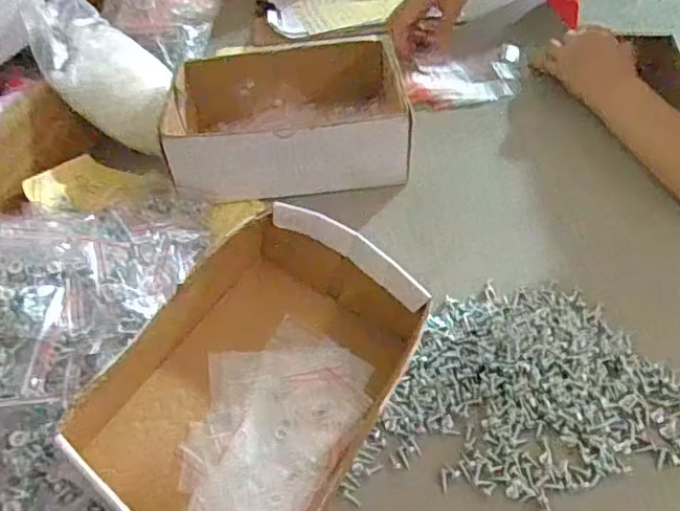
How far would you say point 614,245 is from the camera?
562 mm

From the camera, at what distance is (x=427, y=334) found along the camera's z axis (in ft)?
1.661

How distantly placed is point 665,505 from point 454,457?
0.139 meters

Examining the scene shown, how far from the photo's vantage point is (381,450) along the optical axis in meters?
0.441

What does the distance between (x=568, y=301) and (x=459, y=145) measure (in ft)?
0.832

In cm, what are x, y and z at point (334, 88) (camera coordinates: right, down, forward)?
(-0.7, -20.8, 75.8)

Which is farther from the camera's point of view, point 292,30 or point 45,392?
point 292,30

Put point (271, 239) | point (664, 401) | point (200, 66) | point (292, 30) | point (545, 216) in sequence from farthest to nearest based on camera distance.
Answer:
point (292, 30) > point (200, 66) > point (545, 216) > point (271, 239) > point (664, 401)

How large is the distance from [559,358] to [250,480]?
0.247 metres

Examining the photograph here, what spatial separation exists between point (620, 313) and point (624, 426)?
11.0 centimetres

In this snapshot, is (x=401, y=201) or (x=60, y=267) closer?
(x=60, y=267)

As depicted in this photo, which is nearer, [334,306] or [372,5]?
[334,306]

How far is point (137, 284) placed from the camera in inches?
19.16

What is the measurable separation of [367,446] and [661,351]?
0.247 m

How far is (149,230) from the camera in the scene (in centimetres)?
54.2

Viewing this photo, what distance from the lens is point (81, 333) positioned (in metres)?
0.443

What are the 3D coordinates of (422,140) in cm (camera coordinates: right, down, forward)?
(9.6, -13.4, 71.1)

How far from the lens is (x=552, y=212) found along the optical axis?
2.009ft

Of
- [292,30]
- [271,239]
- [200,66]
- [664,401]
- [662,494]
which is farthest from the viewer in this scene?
[292,30]

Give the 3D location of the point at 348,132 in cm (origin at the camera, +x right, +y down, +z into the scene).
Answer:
(0.9, -12.8, 63.5)

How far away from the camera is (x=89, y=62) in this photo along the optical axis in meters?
0.681

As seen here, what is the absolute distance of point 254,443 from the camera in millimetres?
434

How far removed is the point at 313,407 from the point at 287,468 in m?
0.048
